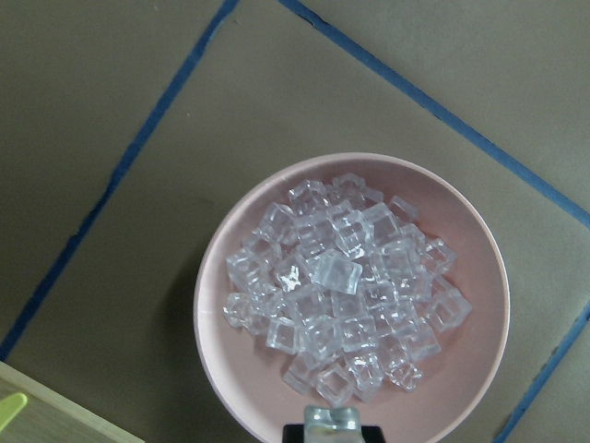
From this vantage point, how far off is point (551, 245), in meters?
Looks like 0.376 m.
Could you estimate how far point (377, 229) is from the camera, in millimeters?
Point (377, 229) sits about 296 mm away.
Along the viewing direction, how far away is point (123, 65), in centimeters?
It's roughly 34.2 cm from the lens.
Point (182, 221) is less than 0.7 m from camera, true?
yes
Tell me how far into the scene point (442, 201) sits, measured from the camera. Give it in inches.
Around 11.2 in.
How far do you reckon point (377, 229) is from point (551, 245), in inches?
They're about 7.4 in apart.
